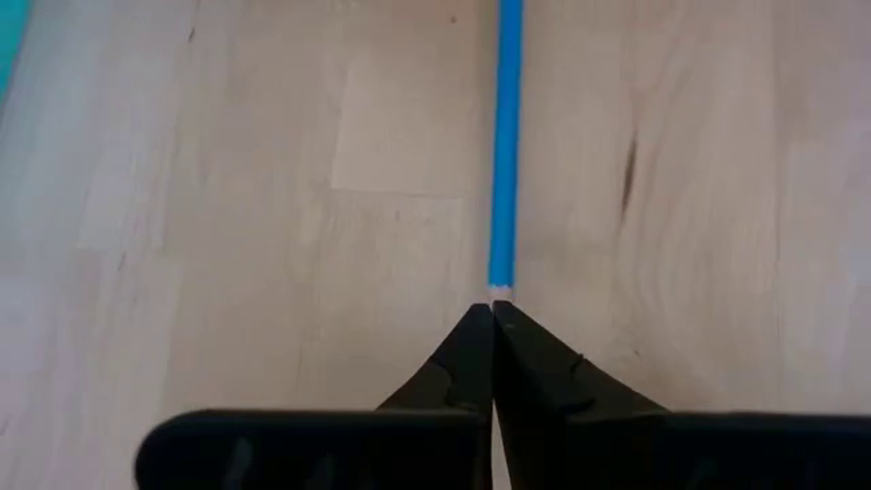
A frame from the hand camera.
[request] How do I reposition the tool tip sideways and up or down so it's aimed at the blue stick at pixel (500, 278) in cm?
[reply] 0.6 cm to the right / 0.7 cm up.
